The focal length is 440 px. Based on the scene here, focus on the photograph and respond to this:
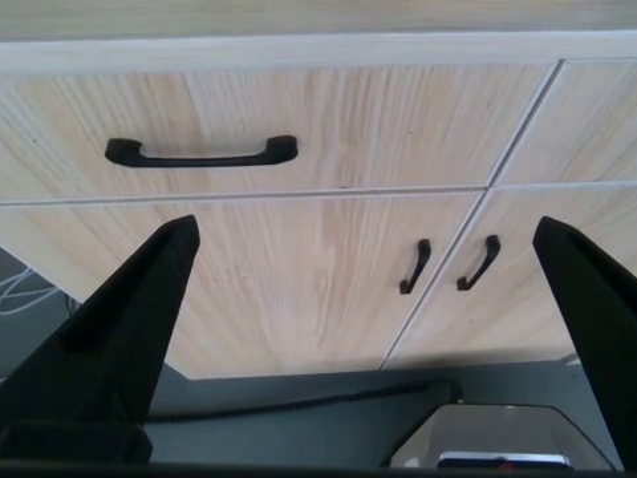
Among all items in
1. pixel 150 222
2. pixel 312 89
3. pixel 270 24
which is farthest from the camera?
pixel 150 222

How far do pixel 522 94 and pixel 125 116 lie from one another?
0.832ft

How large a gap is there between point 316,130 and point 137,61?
115 millimetres

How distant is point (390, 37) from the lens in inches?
9.41

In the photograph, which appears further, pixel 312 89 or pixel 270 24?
pixel 312 89

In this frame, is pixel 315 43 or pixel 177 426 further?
pixel 177 426

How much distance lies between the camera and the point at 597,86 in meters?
0.27

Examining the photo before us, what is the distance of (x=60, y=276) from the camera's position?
485mm

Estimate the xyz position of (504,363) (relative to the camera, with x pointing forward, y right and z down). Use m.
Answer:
(1.049, 0.461, 0.305)

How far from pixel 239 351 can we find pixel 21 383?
0.74m

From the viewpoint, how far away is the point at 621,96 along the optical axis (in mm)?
281

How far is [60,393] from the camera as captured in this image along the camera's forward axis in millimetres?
75

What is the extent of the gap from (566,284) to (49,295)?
4.048 ft

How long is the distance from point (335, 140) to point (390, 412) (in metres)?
0.85

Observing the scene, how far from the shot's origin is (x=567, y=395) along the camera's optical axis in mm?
1033

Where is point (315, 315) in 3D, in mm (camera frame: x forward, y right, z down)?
(634, -2, 111)

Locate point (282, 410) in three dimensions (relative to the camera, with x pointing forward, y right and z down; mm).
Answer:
(998, -80, 393)

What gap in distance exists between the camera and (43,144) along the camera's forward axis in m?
0.30

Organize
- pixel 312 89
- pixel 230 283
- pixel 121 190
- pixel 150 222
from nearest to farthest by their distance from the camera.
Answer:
pixel 312 89 → pixel 121 190 → pixel 150 222 → pixel 230 283

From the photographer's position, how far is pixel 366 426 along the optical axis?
3.237ft

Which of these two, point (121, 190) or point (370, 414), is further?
point (370, 414)

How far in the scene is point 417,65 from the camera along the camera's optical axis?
0.26 m

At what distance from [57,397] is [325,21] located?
225mm
